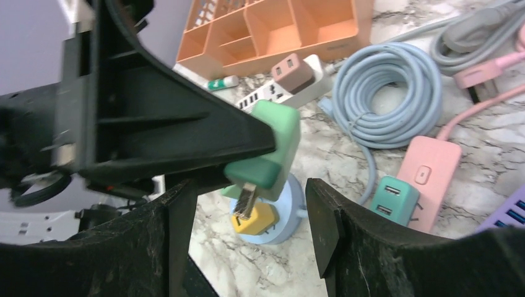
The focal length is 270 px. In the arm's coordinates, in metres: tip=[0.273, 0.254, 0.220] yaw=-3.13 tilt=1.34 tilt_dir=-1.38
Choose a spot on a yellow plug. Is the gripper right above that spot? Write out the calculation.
Yellow plug: pixel (263, 219)
Where the gripper would land: (252, 183)
Error right in the image: about -0.103 m, after correcting for the viewing angle (in raw pixels, the point is right of the landing spot)
Error up in the image: about 0.008 m, after correcting for the viewing angle (in raw pixels, the point is below the landing spot)
Image right, in the arm's axes = (cos(yaw), sin(yaw)) = (cos(-3.13), sin(-3.13)) = (-1.000, -0.012)
Image up, in the arm's axes = (-sin(yaw), cos(yaw)) = (0.012, -1.000)
Move = error right * image right + error up * image up = -0.103 * (-1.000, -0.012) + 0.008 * (0.012, -1.000) = (0.103, -0.007) m
Goal = tip + move = (0.273, 0.254) + (0.103, -0.007) = (0.376, 0.247) m
Length of the move = sqrt(0.103^2 + (-0.007)^2) = 0.103 m
Lined up (within 0.02 m)? 0.103 >= 0.02, so no
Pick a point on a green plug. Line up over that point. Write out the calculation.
Green plug: pixel (257, 174)
Where the gripper would land: (252, 183)
Error right in the image: about 0.016 m
Error up in the image: about -0.002 m
Image right, in the arm's axes = (cos(yaw), sin(yaw)) = (cos(-3.13), sin(-3.13)) = (-1.000, -0.012)
Image up, in the arm's axes = (-sin(yaw), cos(yaw)) = (0.012, -1.000)
Move = error right * image right + error up * image up = 0.016 * (-1.000, -0.012) + (-0.002) * (0.012, -1.000) = (-0.016, 0.002) m
Goal = tip + move = (0.273, 0.254) + (-0.016, 0.002) = (0.257, 0.256) m
Length of the move = sqrt((-0.016)^2 + 0.002^2) = 0.016 m
Lined up to begin with (within 0.02 m)? 0.016 < 0.02, so yes
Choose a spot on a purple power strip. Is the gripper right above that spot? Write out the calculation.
Purple power strip: pixel (507, 216)
Where the gripper would land: (252, 183)
Error right in the image: about 0.118 m
Error up in the image: about -0.009 m
Image right, in the arm's axes = (cos(yaw), sin(yaw)) = (cos(-3.13), sin(-3.13)) = (-1.000, -0.012)
Image up, in the arm's axes = (-sin(yaw), cos(yaw)) = (0.012, -1.000)
Move = error right * image right + error up * image up = 0.118 * (-1.000, -0.012) + (-0.009) * (0.012, -1.000) = (-0.118, 0.008) m
Goal = tip + move = (0.273, 0.254) + (-0.118, 0.008) = (0.155, 0.262) m
Length of the move = sqrt((-0.118)^2 + 0.008^2) = 0.118 m
Lined up (within 0.02 m)? 0.118 >= 0.02, so no
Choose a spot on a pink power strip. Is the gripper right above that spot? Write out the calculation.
Pink power strip: pixel (431, 161)
Where the gripper would land: (252, 183)
Error right in the image: about 0.077 m
Error up in the image: about 0.047 m
Image right, in the arm's axes = (cos(yaw), sin(yaw)) = (cos(-3.13), sin(-3.13)) = (-1.000, -0.012)
Image up, in the arm's axes = (-sin(yaw), cos(yaw)) = (0.012, -1.000)
Move = error right * image right + error up * image up = 0.077 * (-1.000, -0.012) + 0.047 * (0.012, -1.000) = (-0.076, -0.048) m
Goal = tip + move = (0.273, 0.254) + (-0.076, -0.048) = (0.197, 0.206) m
Length of the move = sqrt((-0.076)^2 + (-0.048)^2) = 0.090 m
Lined up (within 0.02 m)? 0.090 >= 0.02, so no
